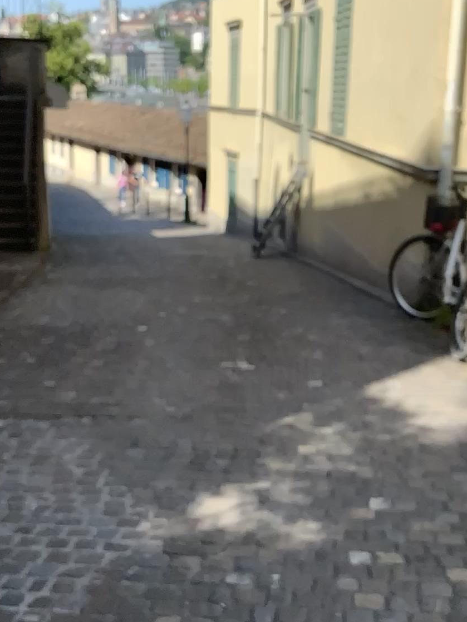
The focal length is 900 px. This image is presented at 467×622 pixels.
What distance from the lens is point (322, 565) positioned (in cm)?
304

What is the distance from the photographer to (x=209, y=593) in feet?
9.34

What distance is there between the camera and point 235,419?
4738 millimetres

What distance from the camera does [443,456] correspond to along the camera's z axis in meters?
4.10

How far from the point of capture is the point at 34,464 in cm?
404

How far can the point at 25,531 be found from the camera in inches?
131

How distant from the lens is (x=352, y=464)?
4.03 m

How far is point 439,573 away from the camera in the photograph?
2.96 metres
